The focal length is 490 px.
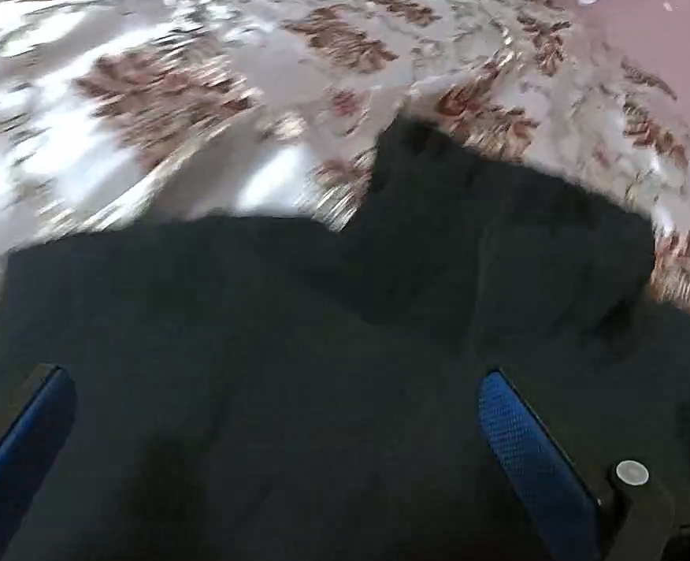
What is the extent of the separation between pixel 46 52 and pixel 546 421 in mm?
433

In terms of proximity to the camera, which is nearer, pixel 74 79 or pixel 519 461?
pixel 519 461

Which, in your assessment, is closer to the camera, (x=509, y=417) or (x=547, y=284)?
(x=509, y=417)

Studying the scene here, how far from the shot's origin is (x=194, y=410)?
18.2cm

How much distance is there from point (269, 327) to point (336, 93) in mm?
274

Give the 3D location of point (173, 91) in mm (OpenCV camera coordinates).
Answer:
(-138, -154, 356)

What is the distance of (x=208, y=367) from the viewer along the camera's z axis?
0.644ft

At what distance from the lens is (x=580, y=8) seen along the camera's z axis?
113.5cm

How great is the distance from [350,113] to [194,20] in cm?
22.5

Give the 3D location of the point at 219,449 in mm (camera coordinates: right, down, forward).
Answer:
(-47, 66, 176)

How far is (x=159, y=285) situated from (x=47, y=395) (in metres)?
0.13

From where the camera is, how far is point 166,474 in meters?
0.16

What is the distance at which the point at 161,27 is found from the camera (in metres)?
0.41

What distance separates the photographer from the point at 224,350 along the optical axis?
8.09 inches

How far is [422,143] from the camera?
0.863ft

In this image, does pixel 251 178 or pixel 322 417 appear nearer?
pixel 322 417

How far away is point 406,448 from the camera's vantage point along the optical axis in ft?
0.66

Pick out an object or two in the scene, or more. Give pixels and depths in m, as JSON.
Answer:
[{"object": "dark padded jacket", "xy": [324, 377], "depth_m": 0.218}, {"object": "floral bedspread", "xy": [33, 109], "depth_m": 0.289}]
